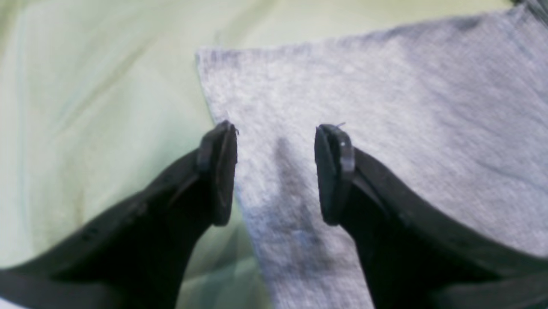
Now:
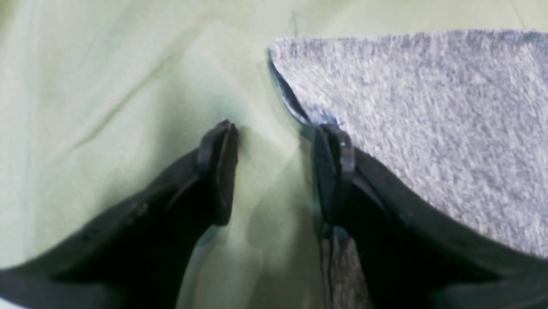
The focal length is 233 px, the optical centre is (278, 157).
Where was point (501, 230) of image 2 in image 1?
hidden
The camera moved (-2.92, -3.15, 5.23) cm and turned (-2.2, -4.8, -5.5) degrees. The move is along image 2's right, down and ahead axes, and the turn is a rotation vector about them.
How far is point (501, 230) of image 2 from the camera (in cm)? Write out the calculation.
Same point in image 1: hidden, so can't triangulate
Depth ≈ 12.1 cm
